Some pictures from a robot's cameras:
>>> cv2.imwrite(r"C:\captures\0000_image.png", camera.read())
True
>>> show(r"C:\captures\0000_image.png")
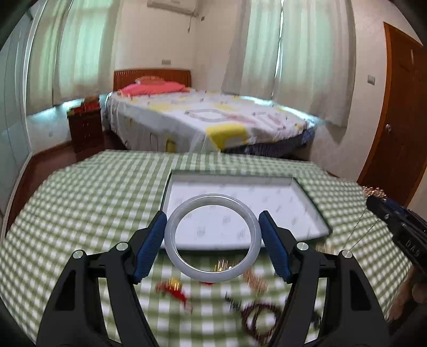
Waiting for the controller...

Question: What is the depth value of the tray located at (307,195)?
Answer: 0.36 m

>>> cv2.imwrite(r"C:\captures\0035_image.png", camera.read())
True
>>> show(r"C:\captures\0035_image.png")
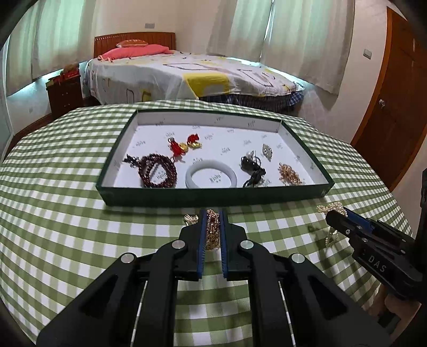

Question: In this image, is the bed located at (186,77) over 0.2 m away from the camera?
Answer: yes

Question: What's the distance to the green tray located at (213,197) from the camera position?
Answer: 0.18 m

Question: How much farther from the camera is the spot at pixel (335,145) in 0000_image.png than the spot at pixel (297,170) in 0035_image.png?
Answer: 1.10 m

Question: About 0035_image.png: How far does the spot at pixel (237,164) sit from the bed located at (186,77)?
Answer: 0.38 m

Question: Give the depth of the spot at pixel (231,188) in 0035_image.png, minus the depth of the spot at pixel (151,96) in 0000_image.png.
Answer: -1.45 m

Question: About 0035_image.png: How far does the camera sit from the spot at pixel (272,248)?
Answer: 0.16 m

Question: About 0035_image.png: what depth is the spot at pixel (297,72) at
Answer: 1.23 m

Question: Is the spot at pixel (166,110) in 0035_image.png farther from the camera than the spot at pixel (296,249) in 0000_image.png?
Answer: yes

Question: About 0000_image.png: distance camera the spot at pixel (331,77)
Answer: 1.10 m

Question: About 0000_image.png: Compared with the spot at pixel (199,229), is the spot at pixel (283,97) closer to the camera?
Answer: no

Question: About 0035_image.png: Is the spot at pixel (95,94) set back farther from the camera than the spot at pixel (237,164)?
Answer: yes

